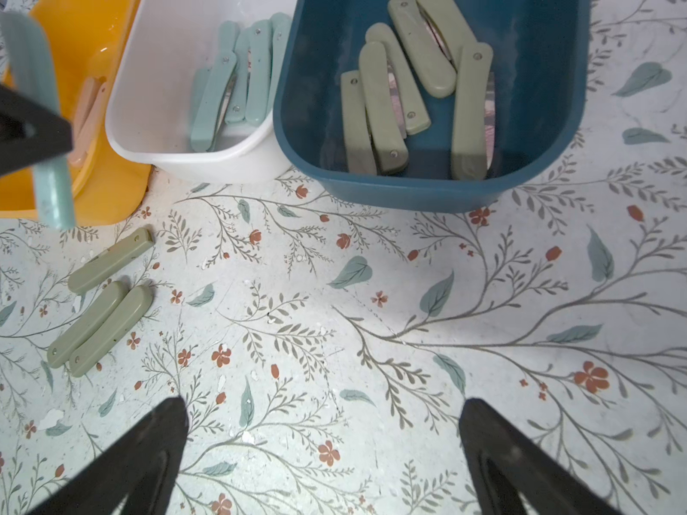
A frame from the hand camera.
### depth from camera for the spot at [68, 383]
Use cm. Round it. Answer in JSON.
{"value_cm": 26}

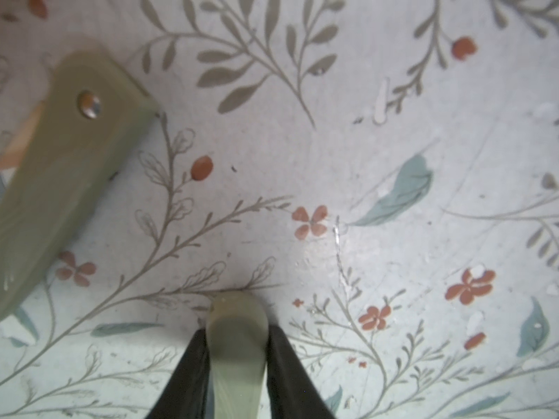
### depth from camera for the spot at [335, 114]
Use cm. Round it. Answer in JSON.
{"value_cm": 7}

